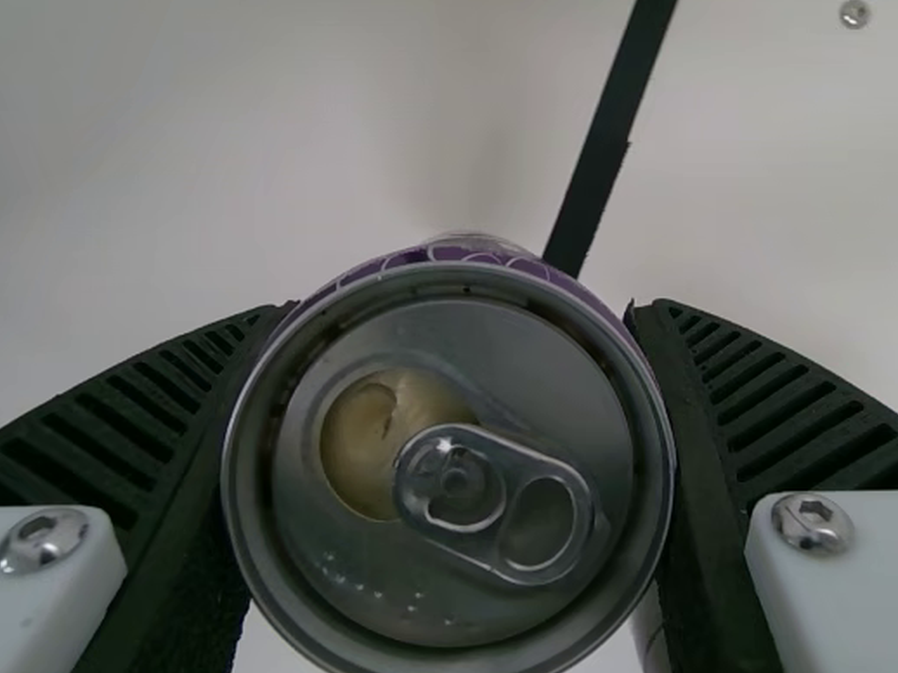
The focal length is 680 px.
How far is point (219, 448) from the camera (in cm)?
8.4
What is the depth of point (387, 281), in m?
0.09
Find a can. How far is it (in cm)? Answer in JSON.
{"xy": [449, 469], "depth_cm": 8.2}
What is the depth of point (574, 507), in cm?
8.3
